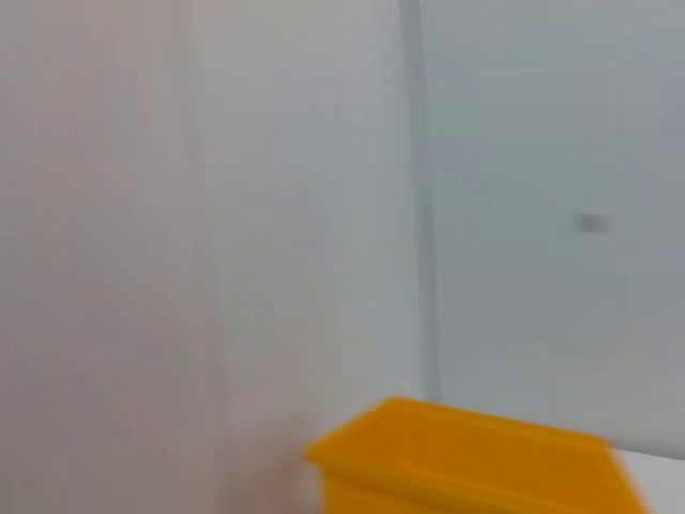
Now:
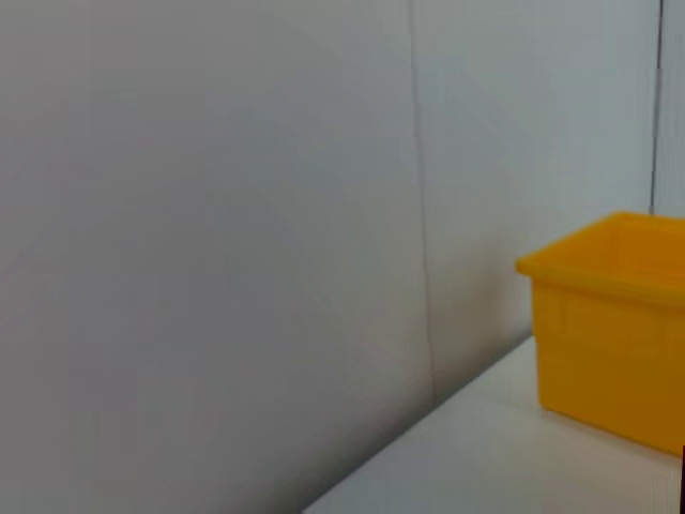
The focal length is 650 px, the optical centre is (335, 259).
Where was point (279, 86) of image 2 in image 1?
[37, 293]
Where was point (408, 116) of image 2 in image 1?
[173, 313]
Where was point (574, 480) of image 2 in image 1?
out of view
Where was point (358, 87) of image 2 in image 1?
[122, 290]
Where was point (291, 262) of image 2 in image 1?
[37, 466]
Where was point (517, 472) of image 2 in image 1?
out of view
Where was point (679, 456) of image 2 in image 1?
out of view
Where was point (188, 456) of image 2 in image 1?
out of view
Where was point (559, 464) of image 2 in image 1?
out of view
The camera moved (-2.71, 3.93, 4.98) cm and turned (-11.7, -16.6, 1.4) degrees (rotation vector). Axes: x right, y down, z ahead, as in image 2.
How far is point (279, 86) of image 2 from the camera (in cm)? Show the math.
Match in image 1: (37, 293)
Lens distortion: small
Without the rotation = (37, 293) rotated by (11.7, 16.6, -1.4) degrees = (241, 166)
Shift in y = 166 - 86 = 80 px
Pixels from centre = 166 - 259 = -93 px
Depth = (focal length × move down - pixels from centre × move ahead) / shift = (650 × 3.93 - (-93) × 4.98) / 80 = (2554.5 - (-463.14)) / 80 = 3017.64 / 80 = 37.7 cm
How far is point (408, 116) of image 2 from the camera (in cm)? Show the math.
Match in image 1: (173, 313)
Lens distortion: small
Without the rotation = (173, 313) rotated by (11.7, 16.6, -1.4) degrees = (365, 181)
Shift in y = 181 - 116 = 65 px
Pixels from centre = 181 - 259 = -78 px
Depth = (focal length × move down - pixels from centre × move ahead) / shift = (650 × 3.93 - (-78) × 4.98) / 65 = (2554.5 - (-388.44)) / 65 = 2942.94 / 65 = 45.3 cm
